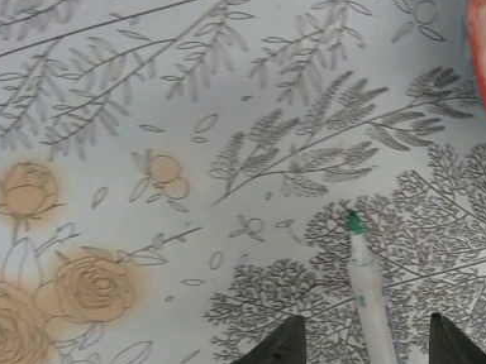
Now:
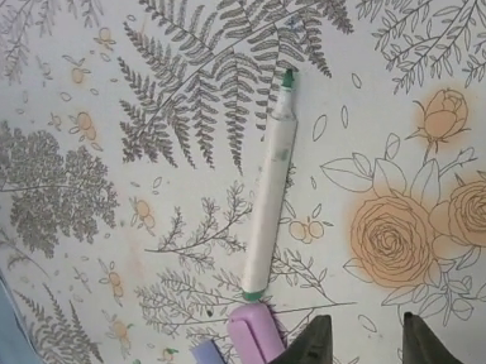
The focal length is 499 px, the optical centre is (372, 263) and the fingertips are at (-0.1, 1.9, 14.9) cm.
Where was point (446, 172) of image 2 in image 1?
[44, 251]
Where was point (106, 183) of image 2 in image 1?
out of view
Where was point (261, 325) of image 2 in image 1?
out of view
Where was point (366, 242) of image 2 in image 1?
out of view
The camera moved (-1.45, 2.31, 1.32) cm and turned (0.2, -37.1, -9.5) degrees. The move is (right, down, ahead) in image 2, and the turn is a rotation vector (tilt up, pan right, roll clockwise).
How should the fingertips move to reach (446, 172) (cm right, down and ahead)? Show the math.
In image 1: (44, 251)
Lens distortion: small
Corrected for the turn = (44, 251) rotated by (-0.2, 37.1, 9.5) degrees = (409, 234)
Parallax in y = 234 − 172 = 62 px
Pixels from centre = 234 − 263 = -29 px
Depth = (focal length × move down − pixels from centre × move ahead) ÷ parallax = (499 × 2.31 − (-29) × 1.32) ÷ 62 = (1152.69 − (-38.28)) ÷ 62 = 1190.97 ÷ 62 = 19.2 cm
Right of the camera = (x − centre x) × depth ÷ focal length = (446 − 372) × 19.2 ÷ 499 = 2.8 cm
Down from the camera = (y − centre y) × depth ÷ focal length = (172 − 263) × 19.2 ÷ 499 = -3.5 cm
From the fingertips = (right, down, depth) − fingertips = (2.8, -3.5, 19.2) − (-0.1, 1.9, 14.9) = (2.9, -5.4, 4.3) cm
Between the fingers? no
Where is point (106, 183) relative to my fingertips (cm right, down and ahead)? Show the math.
In image 1: out of view, so can't triangulate
Depth by eye ≈ 28.6 cm
Right of the camera ≈ -15.4 cm
Down from the camera ≈ -4.6 cm
From the fingertips = (right, down, depth) − fingertips = (-15.4, -4.6, 28.6) − (-0.1, 1.9, 14.9) = (-15.3, -6.5, 13.7) cm
Between the fingers? no
